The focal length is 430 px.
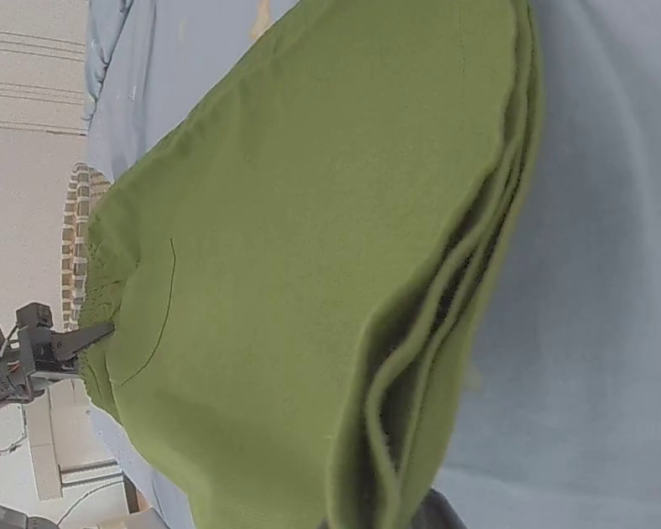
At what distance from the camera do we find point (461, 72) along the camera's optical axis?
4.80 inches

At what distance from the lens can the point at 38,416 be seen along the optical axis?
277.0 cm

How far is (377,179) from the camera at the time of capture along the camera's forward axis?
151mm

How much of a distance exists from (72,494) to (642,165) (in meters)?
3.911

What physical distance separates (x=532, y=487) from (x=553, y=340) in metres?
0.047

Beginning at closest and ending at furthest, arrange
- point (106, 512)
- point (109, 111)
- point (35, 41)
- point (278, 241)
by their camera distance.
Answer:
1. point (278, 241)
2. point (109, 111)
3. point (35, 41)
4. point (106, 512)

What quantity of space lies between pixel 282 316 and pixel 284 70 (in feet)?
0.385

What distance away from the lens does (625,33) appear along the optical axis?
9.3 cm

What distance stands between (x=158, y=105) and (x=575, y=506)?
1.767 ft

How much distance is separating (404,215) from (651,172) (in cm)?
7.5

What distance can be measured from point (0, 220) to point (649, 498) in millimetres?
3156

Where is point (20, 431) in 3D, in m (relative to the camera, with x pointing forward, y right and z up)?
(2.736, -2.309, -1.202)

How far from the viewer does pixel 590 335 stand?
10.3 centimetres

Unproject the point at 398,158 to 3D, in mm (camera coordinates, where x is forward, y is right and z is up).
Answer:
(144, 23, 36)

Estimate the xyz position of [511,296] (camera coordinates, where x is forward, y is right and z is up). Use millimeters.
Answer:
(124, 54, -10)

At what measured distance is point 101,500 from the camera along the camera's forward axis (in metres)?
3.027

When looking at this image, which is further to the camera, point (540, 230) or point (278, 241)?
point (278, 241)

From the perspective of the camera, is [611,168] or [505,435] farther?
[505,435]

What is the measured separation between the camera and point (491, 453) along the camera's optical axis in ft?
0.416

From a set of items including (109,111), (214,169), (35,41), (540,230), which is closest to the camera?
(540,230)

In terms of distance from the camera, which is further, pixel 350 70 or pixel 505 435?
pixel 350 70

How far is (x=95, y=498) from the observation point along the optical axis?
2.996 m

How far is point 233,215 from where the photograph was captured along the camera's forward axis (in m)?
0.235
